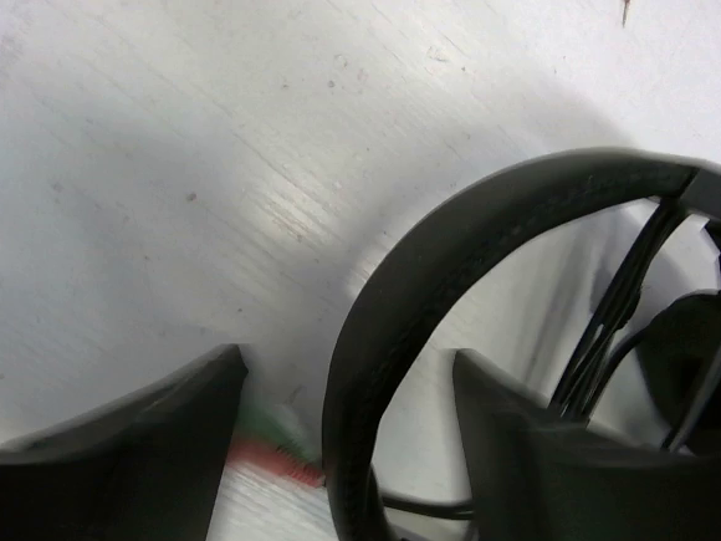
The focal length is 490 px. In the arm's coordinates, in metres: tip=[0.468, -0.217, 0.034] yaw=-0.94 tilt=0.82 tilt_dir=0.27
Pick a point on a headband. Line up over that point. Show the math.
Headband: pixel (471, 213)
Going straight down, the gripper lands at: (344, 358)
Error right in the picture ≈ 0.030 m
Error up in the picture ≈ 0.043 m
Picture right, in the arm's axes = (cos(yaw), sin(yaw)) = (cos(-0.94), sin(-0.94)) = (0.590, -0.808)
Picture up, in the arm's axes = (-sin(yaw), cos(yaw)) = (0.808, 0.590)
Move = error right × picture right + error up × picture up = 0.030 × (0.590, -0.808) + 0.043 × (0.808, 0.590) = (0.052, 0.001) m
Goal = tip + move = (0.468, -0.217) + (0.052, 0.001) = (0.520, -0.216) m
Distance to move = √(0.052² + 0.001²) = 0.052 m
Lined up already (within 0.02 m)? 0.052 ≥ 0.02, so no
